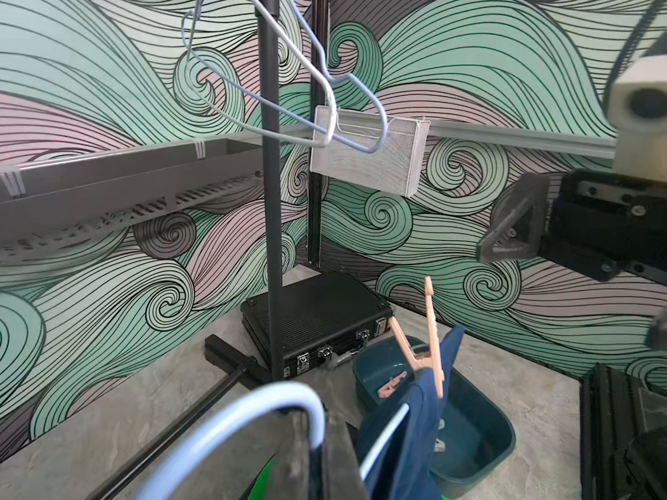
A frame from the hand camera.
less depth (the spot at pixel (573, 432) vs the spot at pixel (342, 224))	the spot at pixel (573, 432)
dist the spot at pixel (320, 258) to the spot at pixel (523, 21)	75.2 cm
sensor-to-spot at pixel (278, 389) distance	7.9 cm
